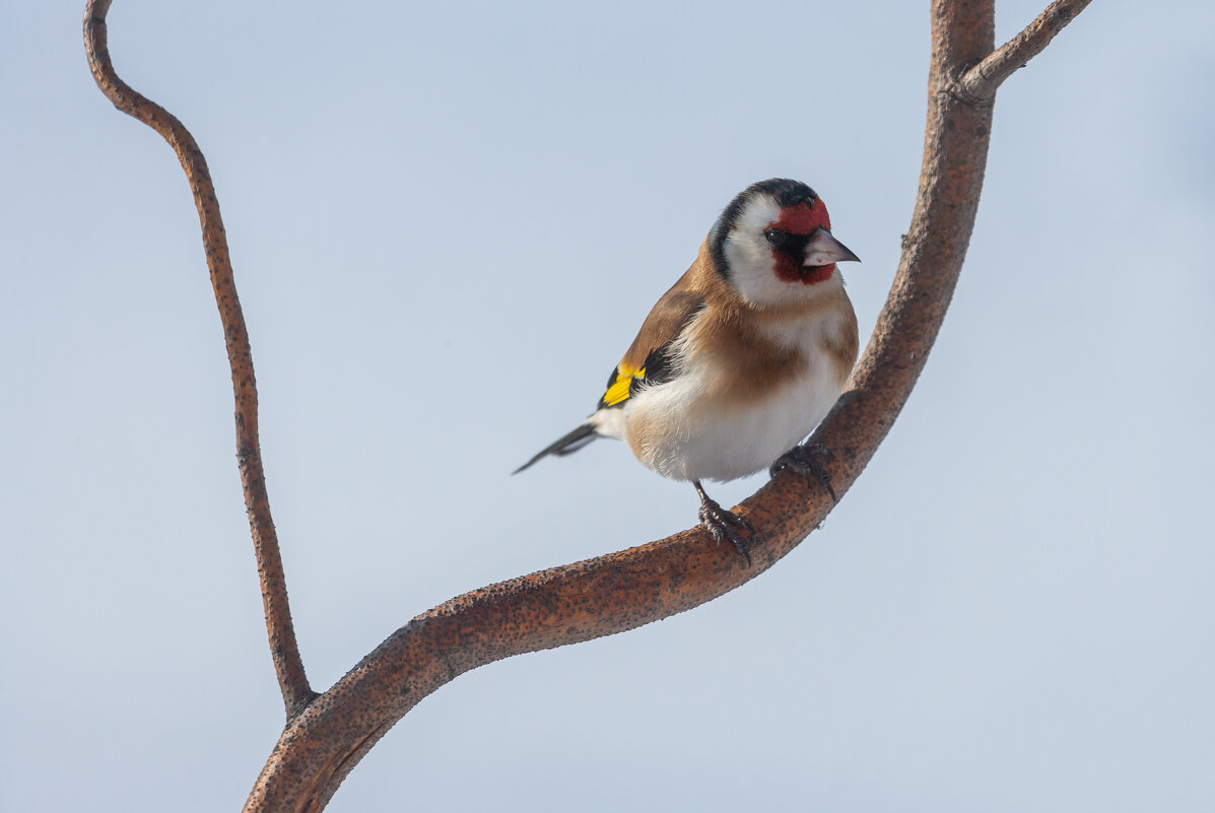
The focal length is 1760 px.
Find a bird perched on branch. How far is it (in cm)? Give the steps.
Location: (738, 354)
Edge pixels: (668, 474), (821, 201)
Size in pixels = √((821 − 668)² + (474 − 201)²) = 313 px
Physical size ≈ 7.9 cm
Depth = focal length × physical size ÷ size in pixels = 1760 × 7.9 ÷ 313 = 44.4 cm
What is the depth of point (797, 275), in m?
0.442
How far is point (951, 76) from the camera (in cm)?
46.0
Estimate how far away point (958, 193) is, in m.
0.468
